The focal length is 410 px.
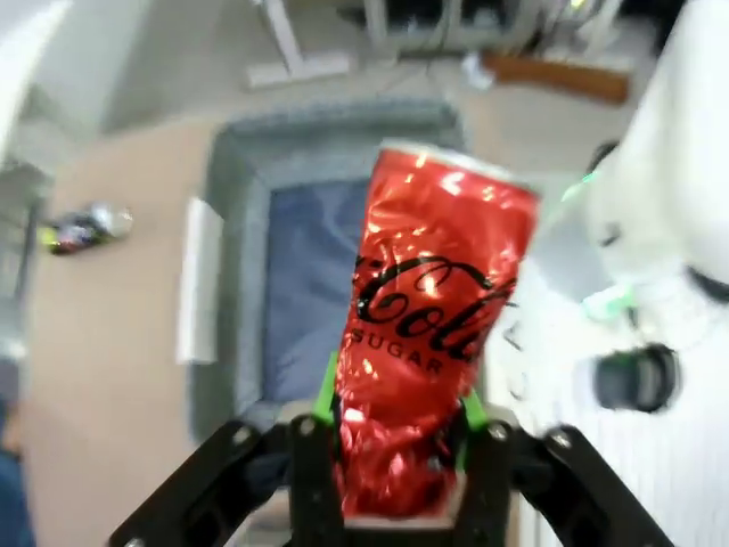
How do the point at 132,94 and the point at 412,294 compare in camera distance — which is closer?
the point at 412,294

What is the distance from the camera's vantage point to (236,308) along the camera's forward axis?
37.0cm

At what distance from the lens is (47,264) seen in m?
0.453

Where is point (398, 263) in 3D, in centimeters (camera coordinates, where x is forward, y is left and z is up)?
(11.1, -0.7, 0.8)

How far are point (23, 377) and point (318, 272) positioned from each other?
0.444 m

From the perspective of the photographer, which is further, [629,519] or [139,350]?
[139,350]

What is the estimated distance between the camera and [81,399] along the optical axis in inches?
15.53

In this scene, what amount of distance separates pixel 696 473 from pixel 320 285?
504 mm

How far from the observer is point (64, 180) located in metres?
0.493

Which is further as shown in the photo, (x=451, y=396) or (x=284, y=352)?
(x=284, y=352)

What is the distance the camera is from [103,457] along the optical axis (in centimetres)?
37.3

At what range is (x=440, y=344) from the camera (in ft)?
0.376

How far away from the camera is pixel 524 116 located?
3.654ft

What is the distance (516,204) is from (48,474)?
1.892 feet

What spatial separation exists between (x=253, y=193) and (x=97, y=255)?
9.41 inches

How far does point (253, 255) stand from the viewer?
39.8 centimetres

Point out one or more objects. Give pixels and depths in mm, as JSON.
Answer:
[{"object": "dark Pepsi can", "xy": [79, 228], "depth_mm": 435}]

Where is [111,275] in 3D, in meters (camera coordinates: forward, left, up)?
(0.437, 0.323, 0.024)
